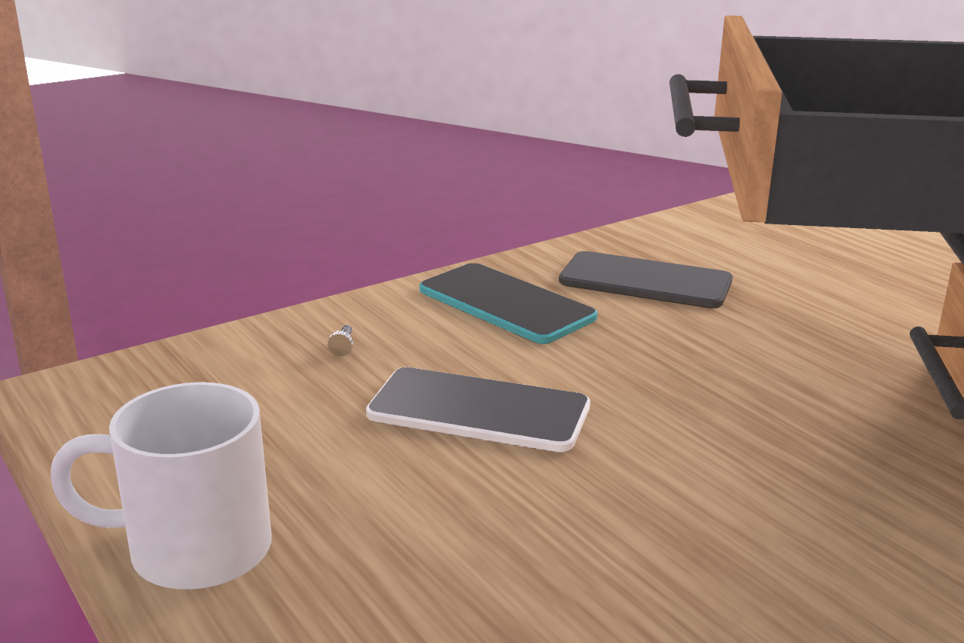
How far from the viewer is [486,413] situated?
72.2 cm

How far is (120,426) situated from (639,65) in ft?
11.04

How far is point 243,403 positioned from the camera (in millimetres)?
596

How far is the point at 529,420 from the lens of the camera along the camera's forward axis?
0.71m

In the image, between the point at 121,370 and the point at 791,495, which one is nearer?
the point at 791,495

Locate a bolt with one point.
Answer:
(341, 342)

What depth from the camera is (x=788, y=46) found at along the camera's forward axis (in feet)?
2.34

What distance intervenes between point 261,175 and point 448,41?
3.117 ft

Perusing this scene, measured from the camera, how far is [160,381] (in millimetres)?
777

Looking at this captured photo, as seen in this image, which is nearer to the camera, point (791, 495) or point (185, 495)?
point (185, 495)

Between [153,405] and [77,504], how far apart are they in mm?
66

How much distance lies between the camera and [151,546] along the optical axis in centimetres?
56.4

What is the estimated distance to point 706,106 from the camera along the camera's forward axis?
3657 mm

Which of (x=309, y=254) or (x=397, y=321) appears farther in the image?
(x=309, y=254)

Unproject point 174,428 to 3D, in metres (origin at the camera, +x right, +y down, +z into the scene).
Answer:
(-0.174, 0.060, 0.610)

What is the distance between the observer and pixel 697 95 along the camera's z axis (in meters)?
3.66

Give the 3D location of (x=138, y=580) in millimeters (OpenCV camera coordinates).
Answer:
(-185, 139, 579)

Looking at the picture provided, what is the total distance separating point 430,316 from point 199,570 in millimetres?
354
